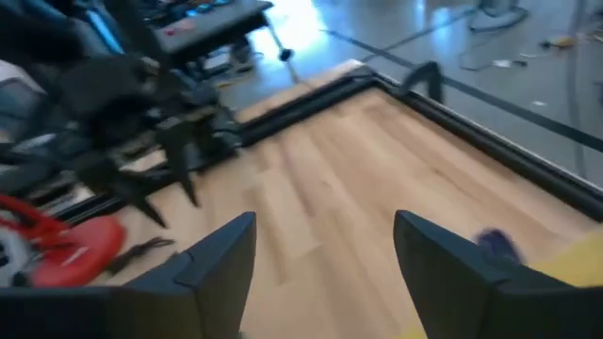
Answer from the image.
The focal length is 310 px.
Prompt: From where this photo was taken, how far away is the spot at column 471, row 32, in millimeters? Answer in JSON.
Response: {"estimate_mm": 2528}

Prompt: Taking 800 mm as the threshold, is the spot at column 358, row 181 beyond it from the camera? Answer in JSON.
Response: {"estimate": false}

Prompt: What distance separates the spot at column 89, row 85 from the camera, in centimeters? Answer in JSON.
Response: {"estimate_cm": 22.4}

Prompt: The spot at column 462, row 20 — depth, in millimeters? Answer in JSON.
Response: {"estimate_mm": 2762}

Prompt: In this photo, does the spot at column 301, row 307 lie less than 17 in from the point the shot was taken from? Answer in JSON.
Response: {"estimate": true}

